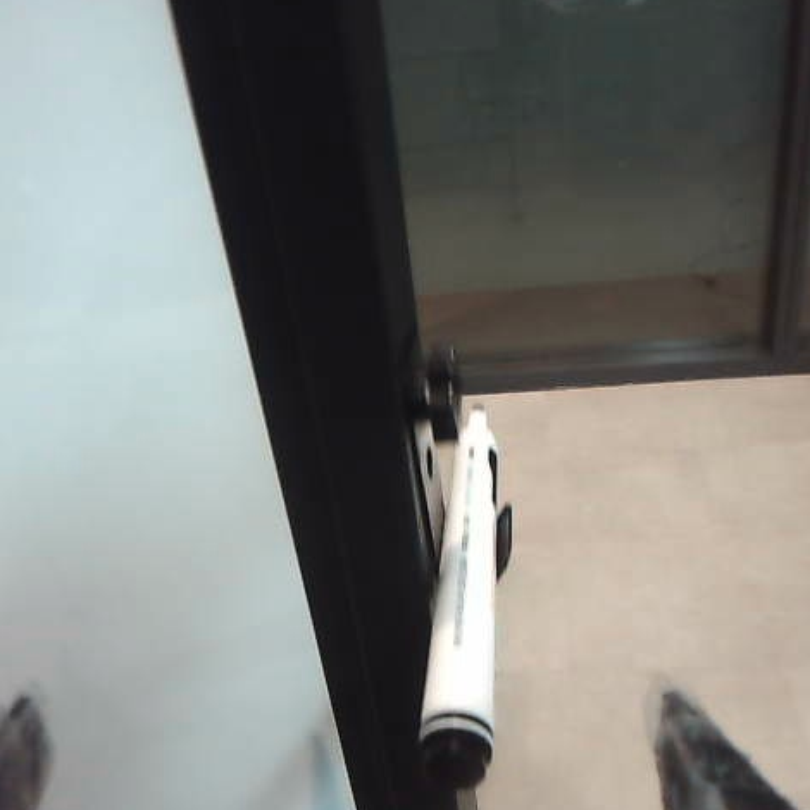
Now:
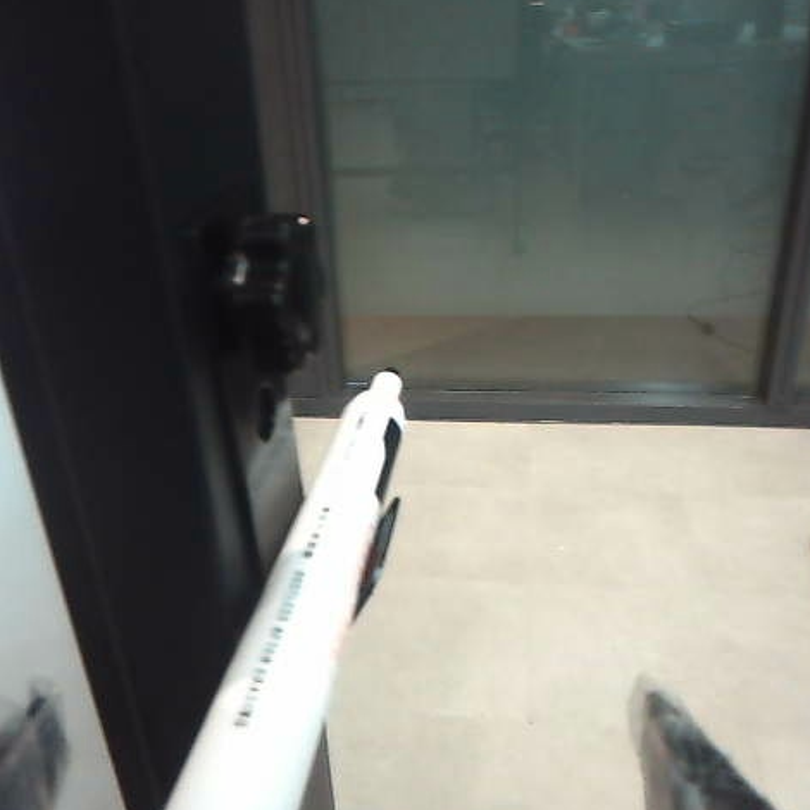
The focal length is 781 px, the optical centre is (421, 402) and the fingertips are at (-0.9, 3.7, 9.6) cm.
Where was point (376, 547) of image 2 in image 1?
[499, 540]
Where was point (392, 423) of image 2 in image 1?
[490, 450]
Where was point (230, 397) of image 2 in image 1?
[419, 458]
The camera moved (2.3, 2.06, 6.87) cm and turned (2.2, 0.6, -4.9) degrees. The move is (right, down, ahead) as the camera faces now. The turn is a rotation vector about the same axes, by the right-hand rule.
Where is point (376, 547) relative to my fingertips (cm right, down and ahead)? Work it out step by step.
Match in image 1: (499, 540)
Lens distortion: small
With the camera's turn undone = (499, 540) rotated by (-2.2, -0.6, 4.9) degrees = (478, 577)
Shift in x = 478 - 376 = 102 px
Pixels from centre = 478 - 421 = 57 px
Depth = (focal length * move right - pixels from centre * move ahead) / shift = (781 * 2.3 - 57 * 6.87) / 102 = (1796.3 - 391.59) / 102 = 1404.71 / 102 = 13.8 cm
Right of the camera = (x - centre x) * depth / focal length = (376 - 421) * 13.8 / 781 = -0.8 cm
Down from the camera = (y - centre y) * depth / focal length = (547 - 402) * 13.8 / 781 = 2.6 cm
Offset = (right, down, depth) - fingertips = (-0.8, 2.6, 13.8) - (-0.9, 3.7, 9.6) = (0.1, -1.1, 4.2) cm
Is that point where the fingertips would close? no
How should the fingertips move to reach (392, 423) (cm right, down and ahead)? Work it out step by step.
Match in image 1: (490, 450)
Lens distortion: small
With the camera's turn undone = (490, 450) rotated by (-2.2, -0.6, 4.9) degrees = (476, 485)
Shift in x = 476 - 392 = 84 px
Pixels from centre = 476 - 421 = 55 px
Depth = (focal length * move right - pixels from centre * move ahead) / shift = (781 * 2.3 - 55 * 6.87) / 84 = (1796.3 - 377.85) / 84 = 1418.45 / 84 = 16.9 cm
Right of the camera = (x - centre x) * depth / focal length = (392 - 421) * 16.9 / 781 = -0.6 cm
Down from the camera = (y - centre y) * depth / focal length = (423 - 402) * 16.9 / 781 = 0.5 cm
Offset = (right, down, depth) - fingertips = (-0.6, 0.5, 16.9) - (-0.9, 3.7, 9.6) = (0.3, -3.2, 7.3) cm
Is that point where the fingertips would close? no
